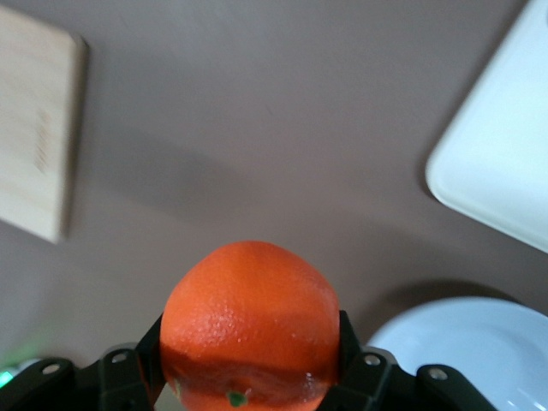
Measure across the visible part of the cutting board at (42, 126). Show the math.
Physical size ≈ 24.3 cm
Edge pixels: (42, 22), (42, 237)
Size in the image = 237 − 22 = 215 px
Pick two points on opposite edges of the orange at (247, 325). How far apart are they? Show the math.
Physical size ≈ 6.9 cm
Edge pixels: (161, 325), (338, 325)
Size in the image = 338 − 161 = 177 px
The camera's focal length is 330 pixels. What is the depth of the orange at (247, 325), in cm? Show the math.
Distance from the camera = focal length × physical size ÷ size in the image = 330 × 6.9 ÷ 177 = 12.9 cm
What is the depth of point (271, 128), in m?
0.33
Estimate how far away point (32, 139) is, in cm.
36.9
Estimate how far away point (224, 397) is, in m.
0.12
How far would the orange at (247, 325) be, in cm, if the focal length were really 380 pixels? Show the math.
Distance from the camera = focal length × physical size ÷ size in the image = 380 × 6.9 ÷ 177 = 14.8 cm
